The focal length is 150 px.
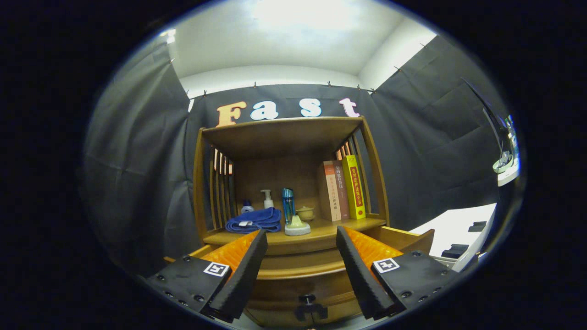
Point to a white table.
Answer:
(458, 229)

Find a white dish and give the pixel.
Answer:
(296, 226)

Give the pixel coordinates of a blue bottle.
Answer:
(288, 204)

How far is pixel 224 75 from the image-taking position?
1267 millimetres

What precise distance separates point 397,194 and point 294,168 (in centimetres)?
85.2

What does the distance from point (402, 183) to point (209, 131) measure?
128.3cm

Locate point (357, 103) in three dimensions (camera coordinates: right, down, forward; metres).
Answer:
(0.539, -0.704, 1.159)

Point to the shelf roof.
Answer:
(280, 126)

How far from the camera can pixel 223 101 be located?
39.18 inches

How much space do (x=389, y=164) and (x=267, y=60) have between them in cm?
188.5

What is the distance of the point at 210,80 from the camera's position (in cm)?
122.2

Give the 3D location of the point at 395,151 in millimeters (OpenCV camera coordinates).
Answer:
(814, -192, 1057)

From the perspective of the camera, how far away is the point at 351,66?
1.462 metres

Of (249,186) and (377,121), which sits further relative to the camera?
(377,121)

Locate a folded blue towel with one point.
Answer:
(255,219)

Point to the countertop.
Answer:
(321, 229)

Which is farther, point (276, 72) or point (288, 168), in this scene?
point (276, 72)

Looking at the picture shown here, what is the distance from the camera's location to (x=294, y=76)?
1.352 meters

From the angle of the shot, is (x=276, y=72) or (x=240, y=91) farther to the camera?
(x=276, y=72)

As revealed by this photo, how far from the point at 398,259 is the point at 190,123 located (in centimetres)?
135.7

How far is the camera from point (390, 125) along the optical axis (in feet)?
3.625

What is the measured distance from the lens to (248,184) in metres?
0.687

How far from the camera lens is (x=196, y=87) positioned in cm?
117.5
